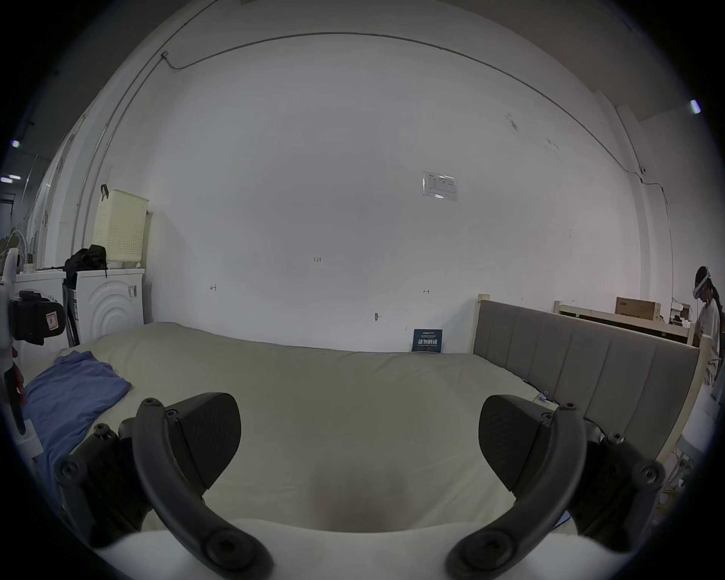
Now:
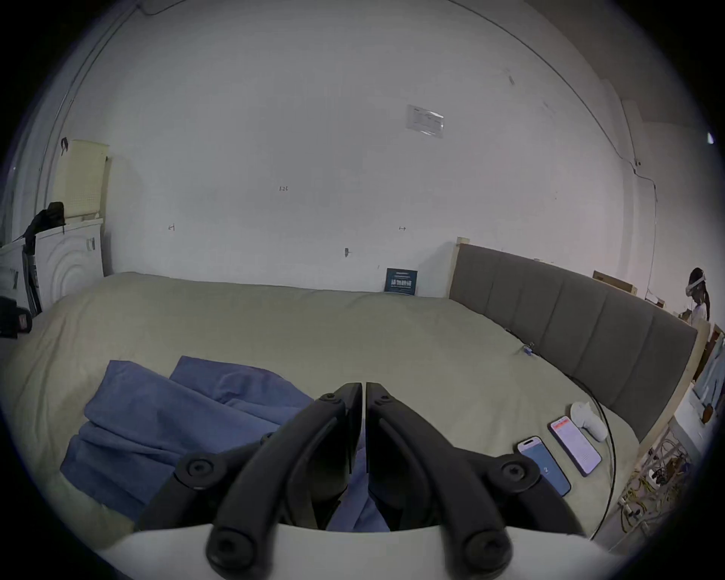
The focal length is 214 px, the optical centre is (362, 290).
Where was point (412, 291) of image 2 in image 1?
[438, 349]
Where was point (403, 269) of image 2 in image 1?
[429, 329]
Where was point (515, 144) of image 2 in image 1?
[524, 191]
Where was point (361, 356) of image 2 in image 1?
[391, 414]
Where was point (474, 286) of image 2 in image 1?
[495, 341]
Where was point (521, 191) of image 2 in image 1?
[535, 237]
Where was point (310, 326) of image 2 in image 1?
[346, 388]
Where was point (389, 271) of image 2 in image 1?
[416, 331]
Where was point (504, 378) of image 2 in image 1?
hidden
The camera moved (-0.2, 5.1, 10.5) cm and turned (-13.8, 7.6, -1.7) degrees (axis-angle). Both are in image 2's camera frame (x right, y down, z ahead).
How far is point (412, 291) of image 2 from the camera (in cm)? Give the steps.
Match in image 1: (438, 349)
Lens distortion: small
With the camera's turn undone = (438, 349) rotated by (13.8, -7.6, 1.7) degrees = (404, 296)
Shift in x = 404 - 412 = -8 px, too small to triangulate
Estimated depth ~ 116.8 cm
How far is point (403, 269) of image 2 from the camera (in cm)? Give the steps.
Match in image 1: (429, 329)
Lens distortion: small
With the camera's turn undone = (429, 329) rotated by (13.8, -7.6, 1.7) degrees = (398, 278)
Shift in y = 278 - 269 = 9 px, too small to triangulate
Estimated depth ~ 112.6 cm
